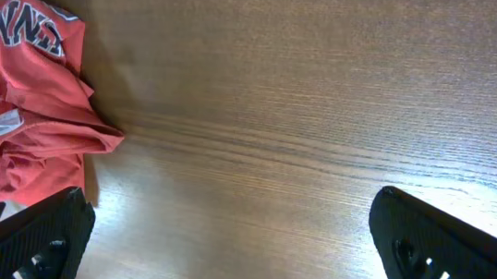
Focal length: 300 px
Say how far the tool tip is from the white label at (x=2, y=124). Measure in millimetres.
Close to 313 millimeters.
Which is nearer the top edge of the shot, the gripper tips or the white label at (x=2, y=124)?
The white label at (x=2, y=124) is closer to the top edge than the gripper tips.
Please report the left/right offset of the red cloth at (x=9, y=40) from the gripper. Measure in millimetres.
212 millimeters left or so.
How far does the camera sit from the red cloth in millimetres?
284 millimeters, roughly.
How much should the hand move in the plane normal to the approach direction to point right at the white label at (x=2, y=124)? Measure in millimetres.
You'd move 233 millimeters left and 51 millimeters down.
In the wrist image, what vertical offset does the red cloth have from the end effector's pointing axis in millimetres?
The red cloth is 29 millimeters up.
